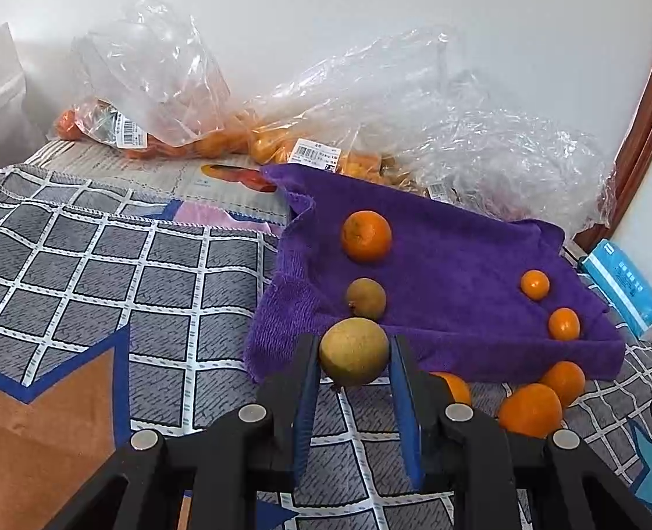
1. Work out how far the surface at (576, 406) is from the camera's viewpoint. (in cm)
Approximately 22.1 centimetres.
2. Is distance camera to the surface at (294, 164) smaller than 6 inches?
no
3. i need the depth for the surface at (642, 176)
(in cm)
Estimated at 51.5 centimetres.
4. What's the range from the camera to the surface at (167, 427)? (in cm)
13.8 centimetres from the camera.
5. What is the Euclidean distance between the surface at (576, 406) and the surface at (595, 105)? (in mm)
My estimate is 580 millimetres.
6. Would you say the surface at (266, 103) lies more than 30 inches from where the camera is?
no
